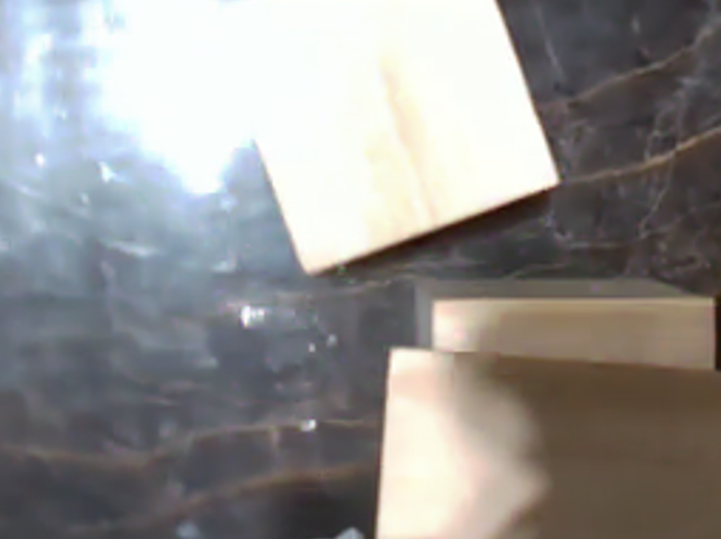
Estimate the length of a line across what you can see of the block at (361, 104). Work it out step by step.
Real size ≈ 5.8 cm
Edges: (256, 143), (513, 50)
Size in pixels = sqrt((513 - 256)^2 + (143 - 50)^2) = 273 px
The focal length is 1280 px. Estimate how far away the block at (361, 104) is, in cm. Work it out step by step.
Depth = focal length * real size / size in pixels = 1280 * 5.8 / 273 = 27.2 cm
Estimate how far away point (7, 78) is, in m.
0.33
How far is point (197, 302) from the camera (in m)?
0.33
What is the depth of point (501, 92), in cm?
27.3
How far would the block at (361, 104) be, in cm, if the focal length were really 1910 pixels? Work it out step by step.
Depth = focal length * real size / size in pixels = 1910 * 5.8 / 273 = 40.6 cm
